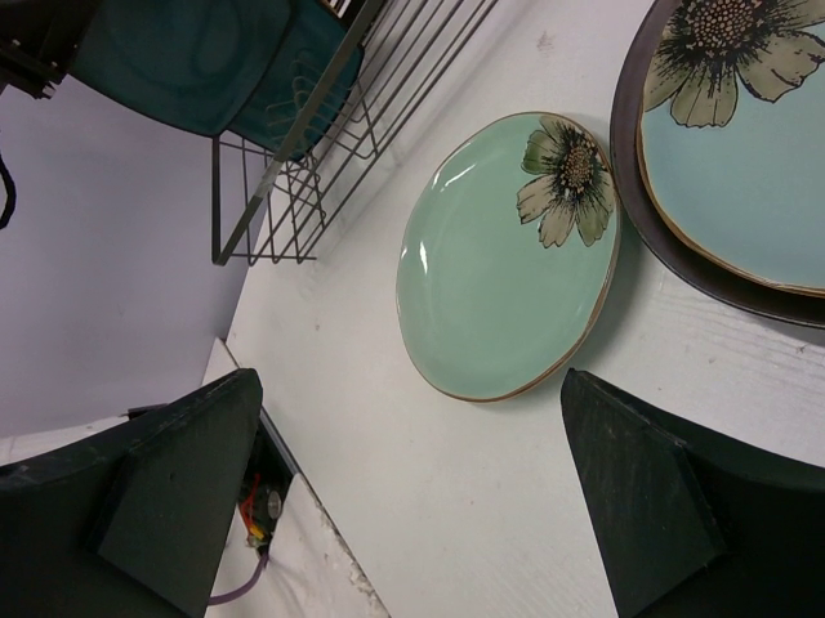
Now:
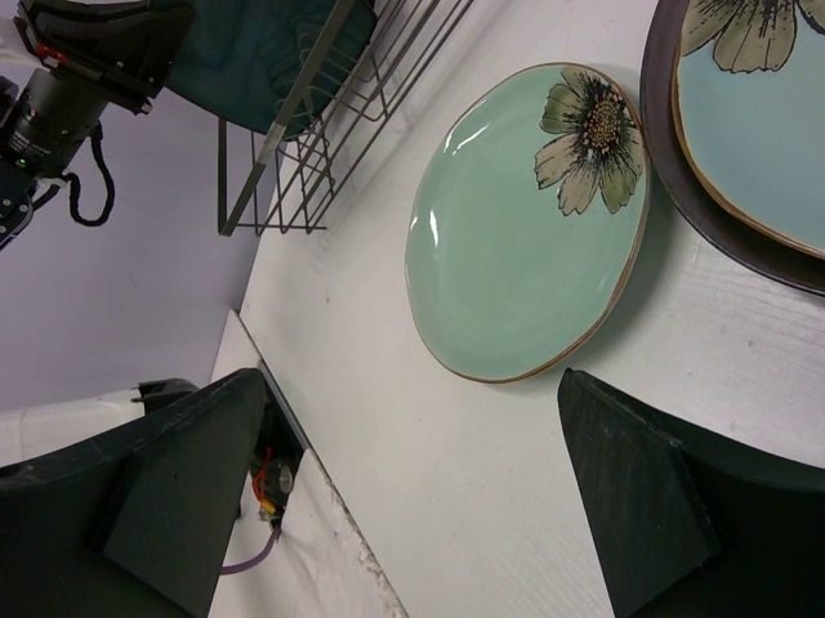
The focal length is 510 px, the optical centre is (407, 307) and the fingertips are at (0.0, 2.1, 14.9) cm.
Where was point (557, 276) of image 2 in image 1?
[539, 302]
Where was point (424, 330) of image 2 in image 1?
[415, 353]
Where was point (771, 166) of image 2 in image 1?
[721, 207]
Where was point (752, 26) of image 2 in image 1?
[701, 88]
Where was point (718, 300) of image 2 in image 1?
[682, 323]
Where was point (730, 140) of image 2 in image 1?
[687, 184]
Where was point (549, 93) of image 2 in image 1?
[529, 138]
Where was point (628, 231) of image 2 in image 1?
[602, 261]
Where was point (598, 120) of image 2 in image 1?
[574, 163]
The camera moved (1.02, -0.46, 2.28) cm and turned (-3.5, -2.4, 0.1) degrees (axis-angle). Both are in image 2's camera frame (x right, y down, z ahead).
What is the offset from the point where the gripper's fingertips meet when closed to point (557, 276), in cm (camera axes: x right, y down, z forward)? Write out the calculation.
In image 1: (539, 302)
Lens distortion: small
Corrected for the turn = (539, 302) rotated by (3.5, 2.4, -0.1) degrees = (562, 270)
Parallax in y = 270 - 276 = -6 px, too small to triangulate
Depth by eye: about 29.4 cm
Right of the camera = (x - centre x) * depth / focal length = (557 - 407) * 29.4 / 510 = 8.6 cm
Down from the camera = (y - centre y) * depth / focal length = (276 - 307) * 29.4 / 510 = -1.8 cm
Offset = (right, down, depth) - fingertips = (8.6, -1.8, 29.4) - (0.0, 2.1, 14.9) = (8.6, -3.9, 14.5) cm
Would closing now pinch that exact spot? no
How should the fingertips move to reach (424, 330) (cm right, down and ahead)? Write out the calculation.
In image 1: (415, 353)
Lens distortion: small
Corrected for the turn = (415, 353) rotated by (3.5, 2.4, -0.1) degrees = (436, 322)
Parallax in x = 436 - 424 = 12 px
Pixels from centre = 436 - 407 = 29 px
Depth = (focal length * move right - pixels from centre * move ahead) / parallax = (510 * 1.02 - 29 * 2.28) / 12 = (520.2 - 66.12) / 12 = 454.08 / 12 = 37.8 cm
Right of the camera = (x - centre x) * depth / focal length = (424 - 407) * 37.8 / 510 = 1.3 cm
Down from the camera = (y - centre y) * depth / focal length = (330 - 307) * 37.8 / 510 = 1.7 cm
Offset = (right, down, depth) - fingertips = (1.3, 1.7, 37.8) - (0.0, 2.1, 14.9) = (1.3, -0.4, 22.9) cm
Would closing now pinch that exact spot? no
